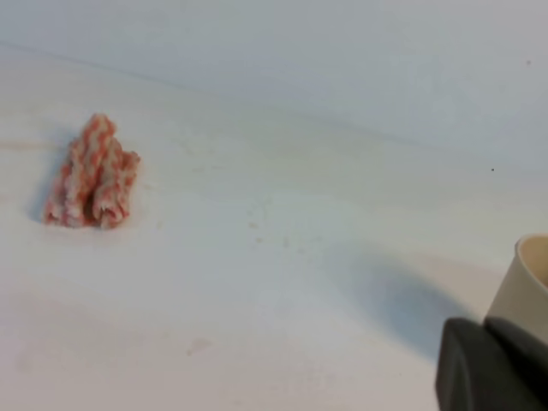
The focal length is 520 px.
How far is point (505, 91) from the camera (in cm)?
56.2
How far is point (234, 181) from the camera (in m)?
0.453
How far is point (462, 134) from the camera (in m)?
0.594
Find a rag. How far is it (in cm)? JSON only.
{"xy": [92, 174], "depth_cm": 39.4}
